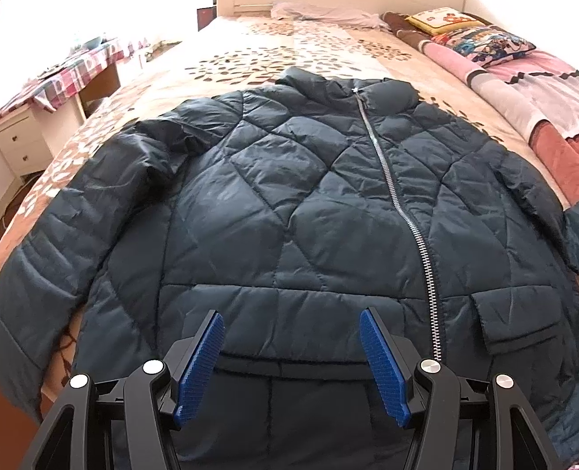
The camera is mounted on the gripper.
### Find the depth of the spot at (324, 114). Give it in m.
0.365 m

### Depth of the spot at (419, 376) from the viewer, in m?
0.067 m

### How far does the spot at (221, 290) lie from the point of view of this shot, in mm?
176 mm

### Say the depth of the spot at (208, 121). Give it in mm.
316 mm

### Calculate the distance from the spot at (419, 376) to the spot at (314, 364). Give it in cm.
10.0 cm

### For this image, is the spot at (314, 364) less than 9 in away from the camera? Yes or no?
yes

